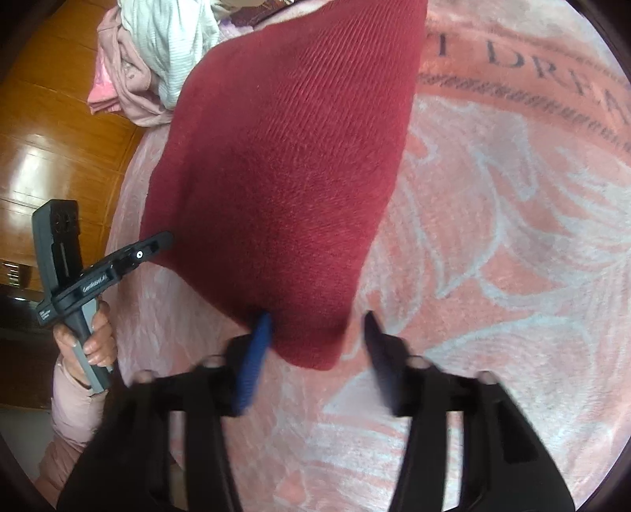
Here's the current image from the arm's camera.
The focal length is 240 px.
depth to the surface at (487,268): 4 in.
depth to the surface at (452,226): 5 in.
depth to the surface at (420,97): 5 in.
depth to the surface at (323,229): 5 in.
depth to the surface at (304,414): 6 in.
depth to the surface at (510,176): 4 in.
